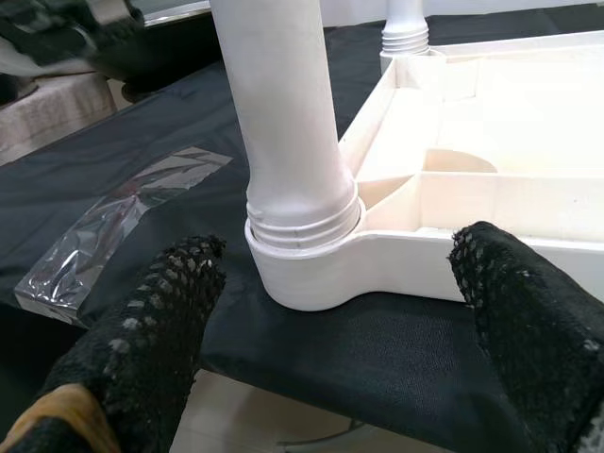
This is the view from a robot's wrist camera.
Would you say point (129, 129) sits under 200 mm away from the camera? nope
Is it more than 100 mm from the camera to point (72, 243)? yep
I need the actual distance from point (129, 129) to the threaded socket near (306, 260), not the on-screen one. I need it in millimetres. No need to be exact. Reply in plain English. Estimated: 377 mm.
